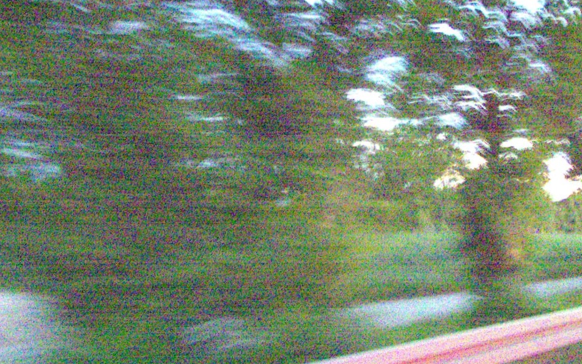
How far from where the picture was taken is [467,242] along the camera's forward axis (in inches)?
455

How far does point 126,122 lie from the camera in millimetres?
5859

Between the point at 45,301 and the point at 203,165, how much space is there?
2040 mm

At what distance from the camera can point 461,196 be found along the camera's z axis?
11.6 m

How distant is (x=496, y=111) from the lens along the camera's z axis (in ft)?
38.3

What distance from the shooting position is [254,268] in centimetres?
645

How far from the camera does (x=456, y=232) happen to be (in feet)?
38.2

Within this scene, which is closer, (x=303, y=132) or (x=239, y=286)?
(x=239, y=286)

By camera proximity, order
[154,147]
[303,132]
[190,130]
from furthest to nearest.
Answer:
[303,132] > [190,130] > [154,147]

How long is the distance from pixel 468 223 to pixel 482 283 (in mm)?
1236

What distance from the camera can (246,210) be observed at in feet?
23.4

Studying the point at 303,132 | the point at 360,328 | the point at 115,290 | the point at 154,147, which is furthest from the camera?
the point at 360,328

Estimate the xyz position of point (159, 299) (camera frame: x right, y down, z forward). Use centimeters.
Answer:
(-134, 115, 604)

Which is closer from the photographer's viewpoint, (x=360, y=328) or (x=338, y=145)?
(x=338, y=145)

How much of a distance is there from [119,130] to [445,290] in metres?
16.5

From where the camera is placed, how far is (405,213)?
56943 millimetres

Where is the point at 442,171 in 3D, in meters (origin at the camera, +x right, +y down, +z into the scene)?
(2.39, -0.15, 9.79)

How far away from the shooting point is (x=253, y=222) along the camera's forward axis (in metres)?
6.58

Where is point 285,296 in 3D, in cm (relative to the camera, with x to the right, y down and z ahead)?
(-6, 117, 639)

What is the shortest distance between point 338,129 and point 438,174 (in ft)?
7.38

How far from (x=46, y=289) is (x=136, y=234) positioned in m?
1.03

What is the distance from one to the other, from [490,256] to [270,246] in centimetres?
650

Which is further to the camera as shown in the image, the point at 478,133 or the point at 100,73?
the point at 478,133
